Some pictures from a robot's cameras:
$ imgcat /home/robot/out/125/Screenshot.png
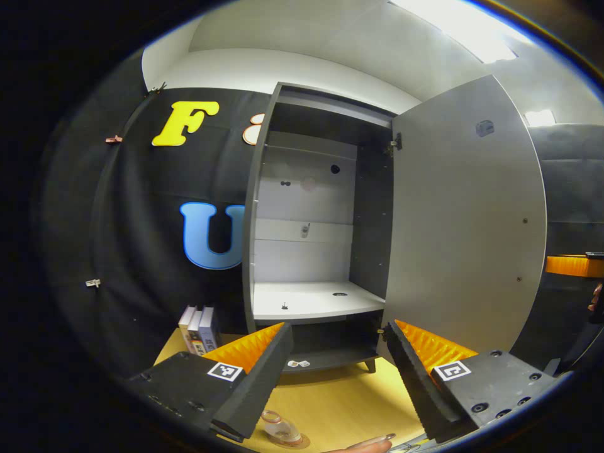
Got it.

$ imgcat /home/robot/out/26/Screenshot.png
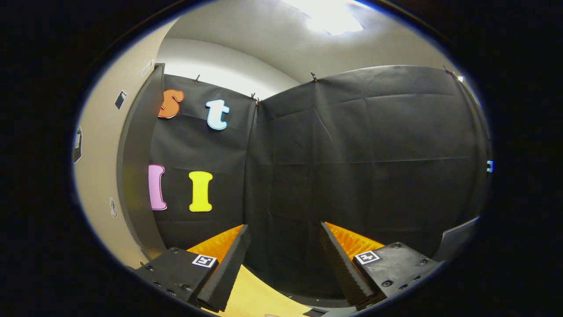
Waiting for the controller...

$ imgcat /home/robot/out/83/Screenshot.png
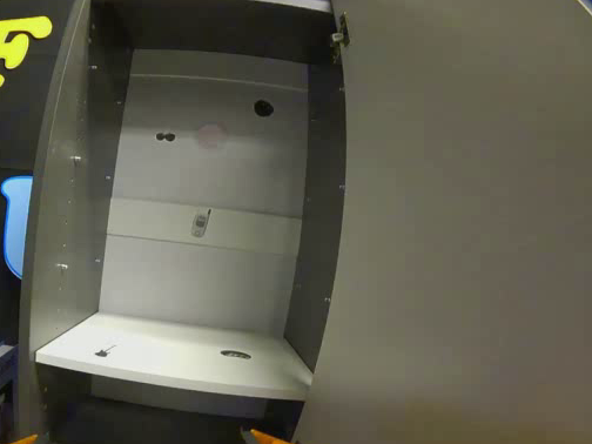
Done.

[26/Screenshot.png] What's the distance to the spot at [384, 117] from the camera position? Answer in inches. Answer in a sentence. Relative to the camera, the spot at [384, 117] sits at a depth of 19.3 in.
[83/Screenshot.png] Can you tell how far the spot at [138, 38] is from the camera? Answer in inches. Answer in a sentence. From the lens, the spot at [138, 38] is about 22.2 in away.
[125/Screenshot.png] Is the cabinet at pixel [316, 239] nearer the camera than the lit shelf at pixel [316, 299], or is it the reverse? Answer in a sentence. When the cabinet at pixel [316, 239] and the lit shelf at pixel [316, 299] are compared by distance to the camera, the closer is the lit shelf.
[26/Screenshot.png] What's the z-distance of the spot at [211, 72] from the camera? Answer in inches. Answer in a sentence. The distance from the camera to the spot at [211, 72] is 32.0 in.
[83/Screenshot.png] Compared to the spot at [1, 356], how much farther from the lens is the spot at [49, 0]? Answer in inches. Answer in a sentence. How much farther the spot at [49, 0] is than the spot at [1, 356] from the camera: 12.9 in.
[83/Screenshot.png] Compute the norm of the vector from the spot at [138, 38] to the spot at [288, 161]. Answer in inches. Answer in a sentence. The spot at [138, 38] and the spot at [288, 161] are 14.5 in apart.
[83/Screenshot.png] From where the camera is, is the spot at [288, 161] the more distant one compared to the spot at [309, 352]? yep
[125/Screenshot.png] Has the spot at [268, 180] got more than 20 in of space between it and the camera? yep
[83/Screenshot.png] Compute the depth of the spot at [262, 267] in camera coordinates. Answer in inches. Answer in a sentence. The spot at [262, 267] is at a depth of 25.4 in.
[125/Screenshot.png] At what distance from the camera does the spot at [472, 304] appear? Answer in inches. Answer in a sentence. Seen from the camera, the spot at [472, 304] lies at a depth of 8.9 in.
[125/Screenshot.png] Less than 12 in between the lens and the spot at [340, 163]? nope
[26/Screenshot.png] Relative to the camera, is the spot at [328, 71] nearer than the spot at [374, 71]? nope
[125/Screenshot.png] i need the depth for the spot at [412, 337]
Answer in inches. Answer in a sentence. The camera depth at the spot at [412, 337] is 3.8 in.
